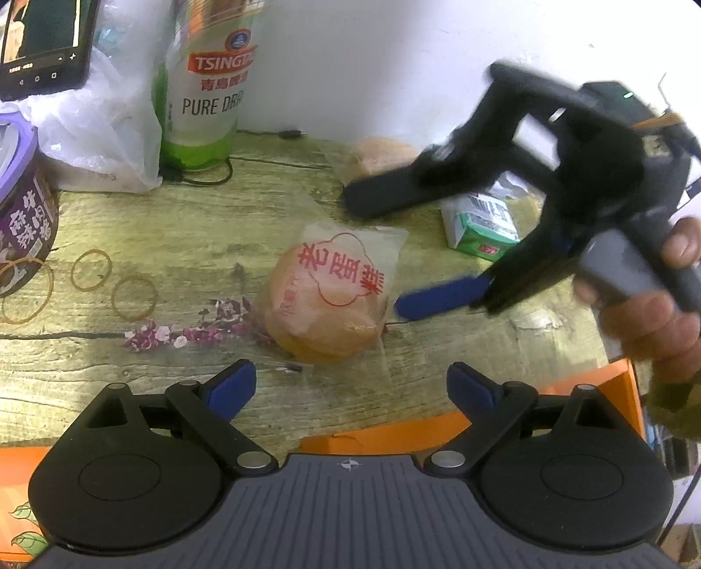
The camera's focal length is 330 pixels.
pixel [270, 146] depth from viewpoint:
26.7cm
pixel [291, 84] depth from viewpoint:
23.3cm
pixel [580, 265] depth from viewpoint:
11.3cm
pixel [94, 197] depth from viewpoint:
17.9cm
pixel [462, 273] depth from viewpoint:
29.1cm
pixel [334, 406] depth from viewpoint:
19.2cm
